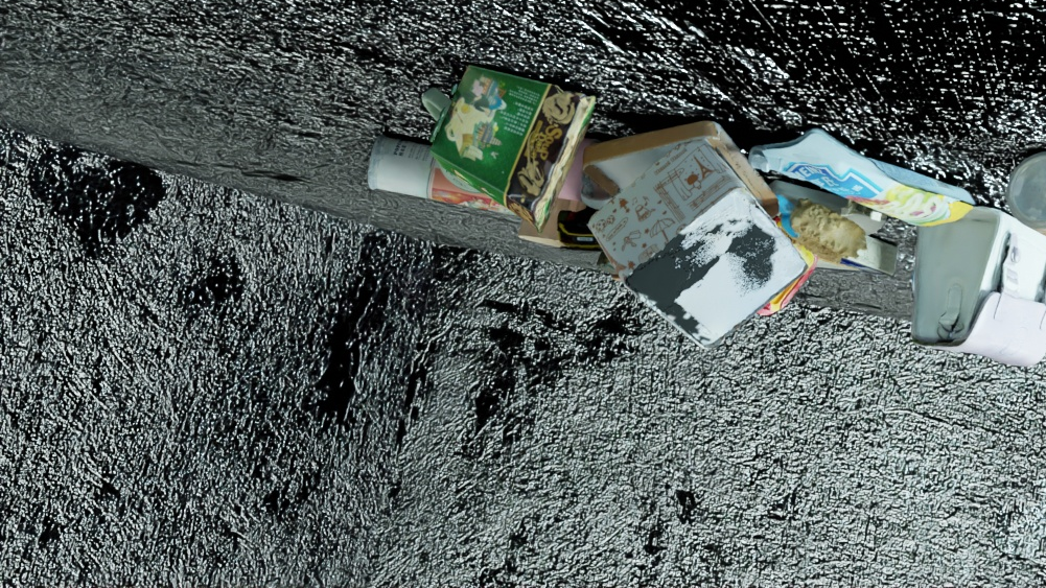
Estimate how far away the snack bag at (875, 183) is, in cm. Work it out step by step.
Edges: (760, 146), (961, 217)
Actual size across the view ≈ 18.5 cm
Size in the image = sqrt((961 - 760)^2 + (217 - 146)^2) = 213 px
Focal length ≈ 960 px
Distance = focal length * actual size / size in the image = 960 * 18.5 / 213 = 83.4 cm
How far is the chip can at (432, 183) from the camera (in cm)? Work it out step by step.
Edges: (367, 185), (512, 213)
Actual size across the view ≈ 18.7 cm
Size in the image = sqrt((512 - 367)^2 + (213 - 185)^2) = 148 px
Distance = focal length * actual size / size in the image = 960 * 18.7 / 148 = 121.3 cm
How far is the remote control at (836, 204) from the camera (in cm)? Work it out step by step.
Edges: (773, 181), (882, 227)
Actual size across the view ≈ 12.8 cm
Size in the image = sqrt((882 - 773)^2 + (227 - 181)^2) = 118 px
Distance = focal length * actual size / size in the image = 960 * 12.8 / 118 = 104.1 cm
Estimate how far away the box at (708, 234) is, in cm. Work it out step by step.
Edges: (600, 142), (740, 325)
Actual size across the view ≈ 20.8 cm
Size in the image = sqrt((740 - 600)^2 + (325 - 142)^2) = 230 px
Distance = focal length * actual size / size in the image = 960 * 20.8 / 230 = 86.8 cm
